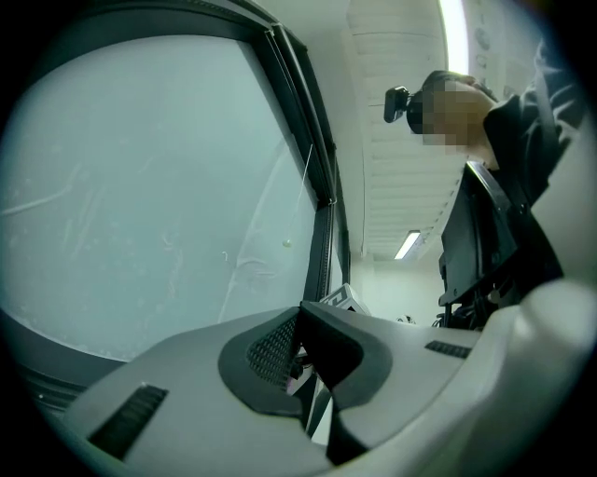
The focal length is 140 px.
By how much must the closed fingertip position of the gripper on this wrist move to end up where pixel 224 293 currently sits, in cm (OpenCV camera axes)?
(-13.5, 4.1, 10.2)

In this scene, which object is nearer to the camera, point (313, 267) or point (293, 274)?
point (293, 274)

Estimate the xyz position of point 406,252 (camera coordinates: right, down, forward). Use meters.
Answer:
(2.197, 0.303, 2.498)

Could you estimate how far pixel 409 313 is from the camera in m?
2.306

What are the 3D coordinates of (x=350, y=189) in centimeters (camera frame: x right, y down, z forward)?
(63.8, -62.0, 167.2)

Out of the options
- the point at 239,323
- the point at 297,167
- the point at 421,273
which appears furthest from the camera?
the point at 421,273

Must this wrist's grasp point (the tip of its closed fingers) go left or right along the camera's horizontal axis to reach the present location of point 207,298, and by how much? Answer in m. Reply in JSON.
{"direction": "left", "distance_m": 0.148}

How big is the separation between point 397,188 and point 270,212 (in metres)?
2.024

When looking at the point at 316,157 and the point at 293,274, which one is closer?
the point at 293,274

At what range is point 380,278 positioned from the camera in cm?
288.3

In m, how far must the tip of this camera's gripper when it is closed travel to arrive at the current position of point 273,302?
0.277

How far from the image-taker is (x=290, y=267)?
0.452 meters

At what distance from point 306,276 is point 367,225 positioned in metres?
2.004

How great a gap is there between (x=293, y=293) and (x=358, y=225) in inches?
81.66

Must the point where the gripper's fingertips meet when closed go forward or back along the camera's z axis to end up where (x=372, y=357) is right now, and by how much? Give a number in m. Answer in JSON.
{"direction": "back", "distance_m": 0.065}

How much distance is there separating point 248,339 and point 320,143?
64.4 cm

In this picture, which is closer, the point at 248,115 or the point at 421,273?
the point at 248,115

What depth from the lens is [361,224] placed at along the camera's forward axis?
220.6 centimetres

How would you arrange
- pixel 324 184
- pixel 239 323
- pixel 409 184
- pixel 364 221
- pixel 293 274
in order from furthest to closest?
pixel 364 221
pixel 409 184
pixel 324 184
pixel 293 274
pixel 239 323

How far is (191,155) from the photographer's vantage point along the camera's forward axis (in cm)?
15.7

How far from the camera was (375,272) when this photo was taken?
297.0cm

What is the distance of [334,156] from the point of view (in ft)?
3.602

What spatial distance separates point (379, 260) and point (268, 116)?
3539 mm

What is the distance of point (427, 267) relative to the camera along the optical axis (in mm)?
2639

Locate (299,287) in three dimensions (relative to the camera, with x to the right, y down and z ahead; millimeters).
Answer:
(0, 188, 520)

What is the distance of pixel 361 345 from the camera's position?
0.054 m

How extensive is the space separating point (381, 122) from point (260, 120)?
4.738 feet
